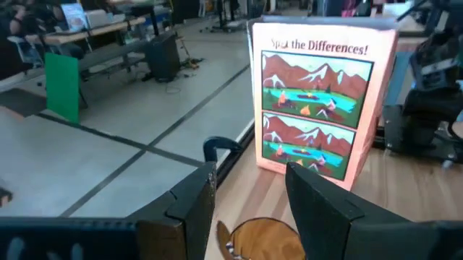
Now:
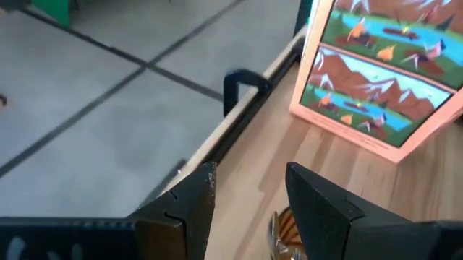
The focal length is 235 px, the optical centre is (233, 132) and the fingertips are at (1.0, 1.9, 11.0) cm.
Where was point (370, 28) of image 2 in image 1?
[289, 96]
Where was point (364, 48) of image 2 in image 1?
[291, 109]
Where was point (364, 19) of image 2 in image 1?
[284, 91]
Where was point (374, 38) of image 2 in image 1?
[294, 102]
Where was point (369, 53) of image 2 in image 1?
[295, 112]
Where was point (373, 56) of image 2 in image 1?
[299, 114]
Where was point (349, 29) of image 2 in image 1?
[277, 98]
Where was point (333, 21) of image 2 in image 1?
[265, 94]
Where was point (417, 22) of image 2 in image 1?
[313, 89]
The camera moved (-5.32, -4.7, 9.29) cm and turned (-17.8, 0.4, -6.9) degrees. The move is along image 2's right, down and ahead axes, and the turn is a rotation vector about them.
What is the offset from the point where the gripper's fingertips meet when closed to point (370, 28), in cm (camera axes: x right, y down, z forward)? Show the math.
In image 1: (289, 96)
Lens distortion: small
With the camera's turn undone = (289, 96) rotated by (17.8, -0.4, 6.9) degrees = (302, 23)
Disparity in x = 302 − 370 = -68 px
Pixels from centre = 302 − 233 = 69 px
Depth = (focal length × move right − pixels from centre × move ahead) ÷ disparity = (235 × (-5.32) − 69 × 9.29) ÷ (-68) = (-1250.2 − 641.01) ÷ (-68) = -1891.21 ÷ (-68) = 27.8 cm
Right of the camera ≈ 16.5 cm
Down from the camera ≈ -12.4 cm
Offset = (right, down, depth) − fingertips = (16.5, -12.4, 27.8) − (1.0, 1.9, 11.0) = (15.5, -14.3, 16.8) cm
Would the fingertips close on that exact spot? no
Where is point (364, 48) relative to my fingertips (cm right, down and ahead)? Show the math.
In image 1: (291, 109)
Lens distortion: small
With the camera's turn undone = (291, 109) rotated by (17.8, -0.4, 6.9) degrees = (301, 39)
Disparity in x = 301 − 364 = -63 px
Pixels from centre = 301 − 233 = 68 px
Depth = (focal length × move right − pixels from centre × move ahead) ÷ disparity = (235 × (-5.32) − 68 × 9.29) ÷ (-63) = (-1250.2 − 631.72) ÷ (-63) = -1881.92 ÷ (-63) = 29.9 cm
Right of the camera ≈ 17.0 cm
Down from the camera ≈ -10.8 cm
Offset = (right, down, depth) − fingertips = (17.0, -10.8, 29.9) − (1.0, 1.9, 11.0) = (16.0, -12.7, 18.9) cm
Would the fingertips close on that exact spot? no
